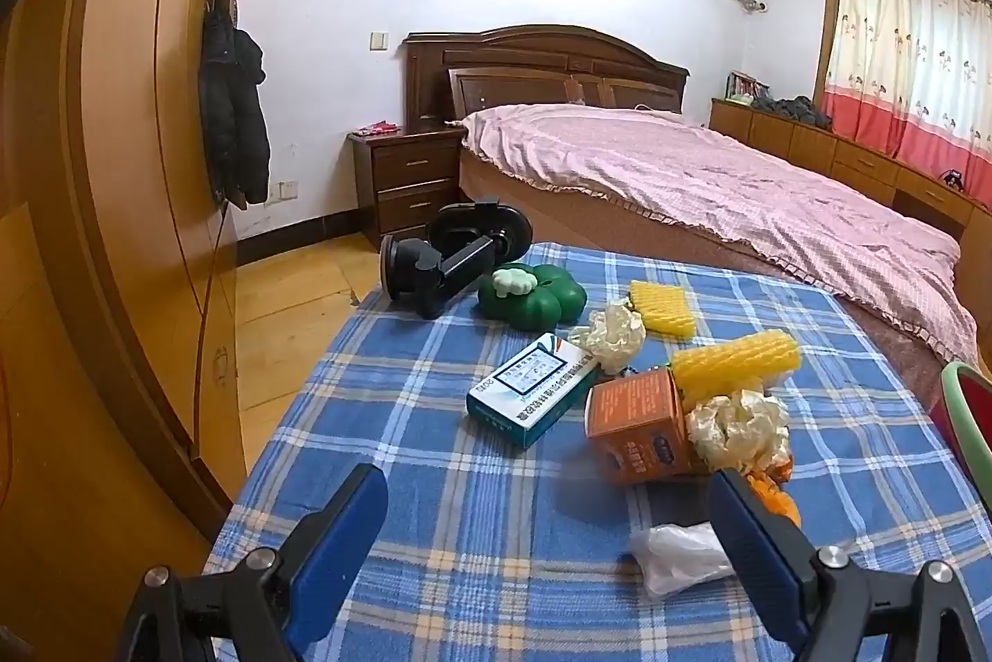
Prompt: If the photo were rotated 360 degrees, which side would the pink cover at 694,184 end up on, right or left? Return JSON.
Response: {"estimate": "right"}

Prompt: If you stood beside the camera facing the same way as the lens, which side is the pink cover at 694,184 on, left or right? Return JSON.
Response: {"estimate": "right"}

